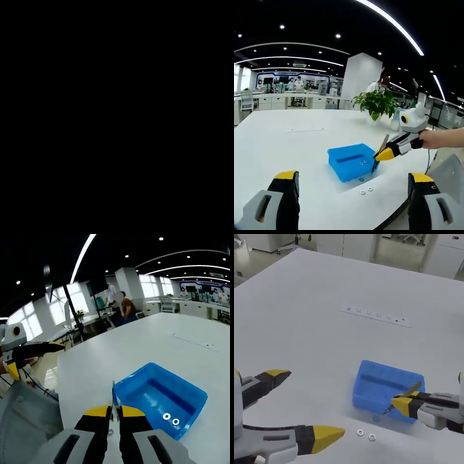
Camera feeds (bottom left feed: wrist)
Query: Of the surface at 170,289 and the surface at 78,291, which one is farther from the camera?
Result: surface at 170,289
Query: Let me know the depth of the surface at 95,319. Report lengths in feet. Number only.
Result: 6.6
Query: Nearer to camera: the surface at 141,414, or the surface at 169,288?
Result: surface at 141,414
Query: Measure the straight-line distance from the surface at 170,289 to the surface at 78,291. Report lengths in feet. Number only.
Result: 17.6
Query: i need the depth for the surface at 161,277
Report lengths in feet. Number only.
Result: 14.5
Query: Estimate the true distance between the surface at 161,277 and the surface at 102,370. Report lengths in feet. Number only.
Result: 21.5
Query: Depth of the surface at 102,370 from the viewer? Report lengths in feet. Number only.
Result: 1.2
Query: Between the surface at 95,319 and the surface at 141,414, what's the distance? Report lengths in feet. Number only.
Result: 6.9
